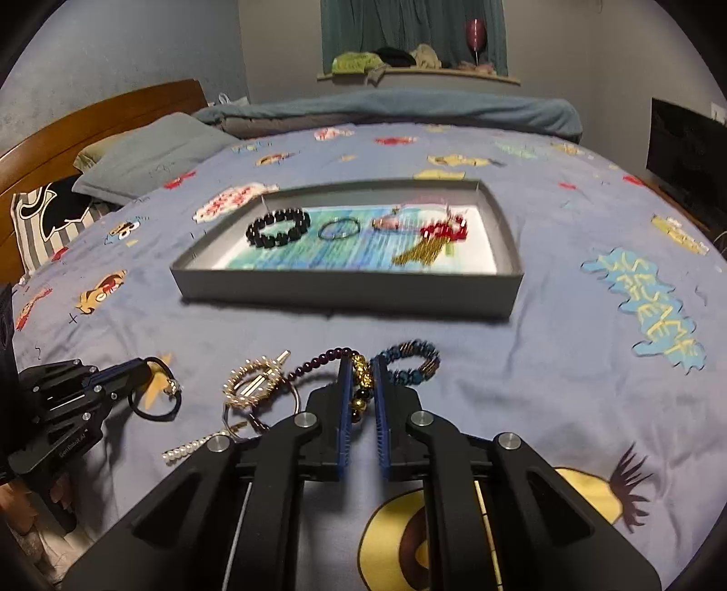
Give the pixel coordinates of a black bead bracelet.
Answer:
(278, 227)

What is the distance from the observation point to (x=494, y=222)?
231mm

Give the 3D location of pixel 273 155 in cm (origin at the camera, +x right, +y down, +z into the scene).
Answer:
(-25.3, -41.5, 71.3)

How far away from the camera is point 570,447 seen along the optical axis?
0.095m

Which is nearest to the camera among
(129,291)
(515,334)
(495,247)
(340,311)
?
(515,334)

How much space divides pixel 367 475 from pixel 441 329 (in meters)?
0.098

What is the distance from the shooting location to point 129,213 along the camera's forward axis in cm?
53.0

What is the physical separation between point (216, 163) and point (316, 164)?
0.454m

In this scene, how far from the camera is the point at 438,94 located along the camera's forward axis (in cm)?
91.8

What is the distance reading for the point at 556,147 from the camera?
63.1 cm

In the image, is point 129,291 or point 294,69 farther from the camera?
point 294,69

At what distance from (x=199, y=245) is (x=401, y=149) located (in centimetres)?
52.2

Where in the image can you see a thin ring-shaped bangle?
(339, 228)

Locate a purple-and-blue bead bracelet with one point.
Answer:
(409,359)

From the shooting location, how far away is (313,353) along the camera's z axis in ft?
0.558

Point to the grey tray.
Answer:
[346,291]

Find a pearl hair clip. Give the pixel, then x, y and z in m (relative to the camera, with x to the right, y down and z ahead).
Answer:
[252, 384], at (-0.064, 0.051, 0.152)

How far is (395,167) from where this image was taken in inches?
18.50

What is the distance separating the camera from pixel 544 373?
131 mm

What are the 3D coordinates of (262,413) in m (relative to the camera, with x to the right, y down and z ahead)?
(-0.054, 0.064, 0.140)

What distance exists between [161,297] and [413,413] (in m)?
0.297
